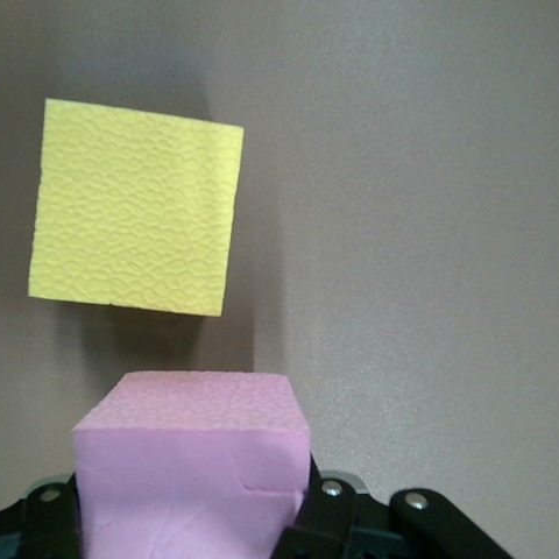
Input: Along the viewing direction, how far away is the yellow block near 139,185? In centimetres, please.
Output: I'd estimate 14.1 cm.
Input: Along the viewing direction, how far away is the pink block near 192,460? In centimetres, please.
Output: I'd estimate 10.7 cm.
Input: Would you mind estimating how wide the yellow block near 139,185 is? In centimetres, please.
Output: I'd say 6.0 cm.
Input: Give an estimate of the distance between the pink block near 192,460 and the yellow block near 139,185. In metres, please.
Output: Best guess: 0.083 m.
